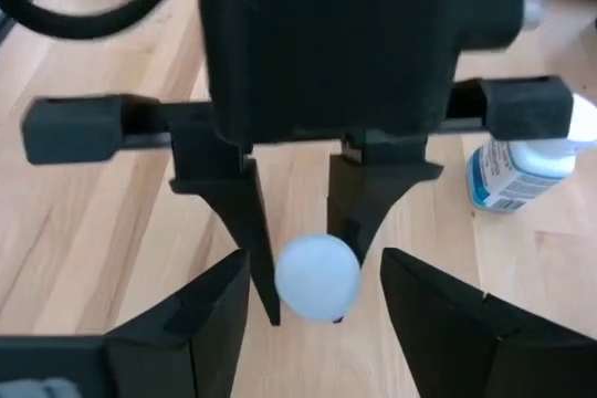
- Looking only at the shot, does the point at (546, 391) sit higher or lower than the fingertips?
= lower
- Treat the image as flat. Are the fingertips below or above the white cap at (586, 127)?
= below
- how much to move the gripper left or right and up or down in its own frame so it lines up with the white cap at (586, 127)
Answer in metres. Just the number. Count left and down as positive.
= [-0.165, -0.024]
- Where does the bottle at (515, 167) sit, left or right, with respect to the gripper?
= right
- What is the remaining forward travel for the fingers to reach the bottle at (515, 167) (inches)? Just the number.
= 5.0
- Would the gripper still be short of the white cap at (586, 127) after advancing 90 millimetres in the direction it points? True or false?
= true
